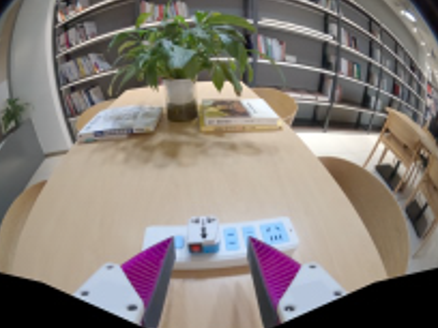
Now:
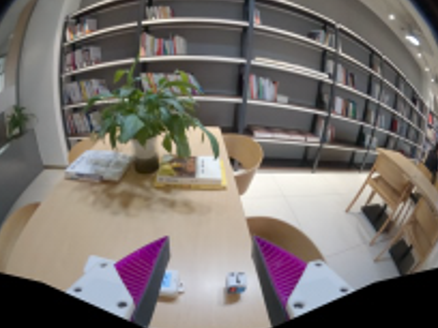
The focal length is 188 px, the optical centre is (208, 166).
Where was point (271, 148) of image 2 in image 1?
hidden
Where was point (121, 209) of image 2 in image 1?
[168, 159]
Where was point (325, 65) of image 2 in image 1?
[328, 28]
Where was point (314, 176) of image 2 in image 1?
[326, 135]
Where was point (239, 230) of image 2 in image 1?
[316, 169]
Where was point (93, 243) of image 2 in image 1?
[140, 209]
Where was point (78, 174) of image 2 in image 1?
[97, 133]
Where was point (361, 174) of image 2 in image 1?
[370, 135]
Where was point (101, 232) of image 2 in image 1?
[150, 192]
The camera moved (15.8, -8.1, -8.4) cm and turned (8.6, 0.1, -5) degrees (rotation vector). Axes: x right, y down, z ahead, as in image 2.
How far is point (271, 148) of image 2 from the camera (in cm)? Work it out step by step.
Same point in image 1: hidden, so can't triangulate
Estimated depth: about 237.3 cm
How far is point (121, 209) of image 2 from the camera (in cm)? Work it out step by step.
Same point in image 1: (168, 159)
Lens distortion: too large to triangulate
Estimated depth: about 47.9 cm
